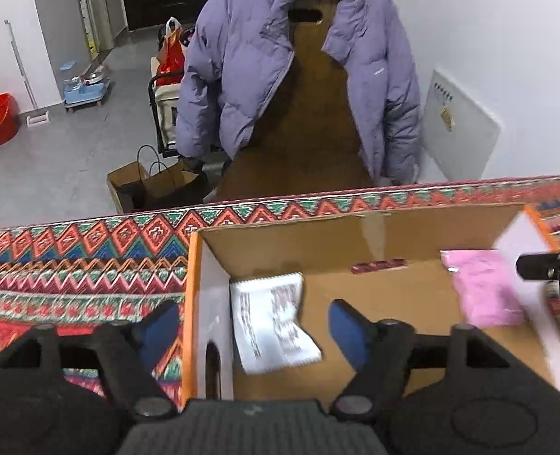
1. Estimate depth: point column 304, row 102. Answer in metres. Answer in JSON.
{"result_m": 0.909}
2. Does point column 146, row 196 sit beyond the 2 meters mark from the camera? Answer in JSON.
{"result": false}
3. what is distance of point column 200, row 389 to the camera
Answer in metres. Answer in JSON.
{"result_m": 0.182}
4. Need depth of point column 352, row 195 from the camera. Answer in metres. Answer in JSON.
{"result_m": 0.380}
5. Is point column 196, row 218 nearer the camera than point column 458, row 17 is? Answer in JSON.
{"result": true}
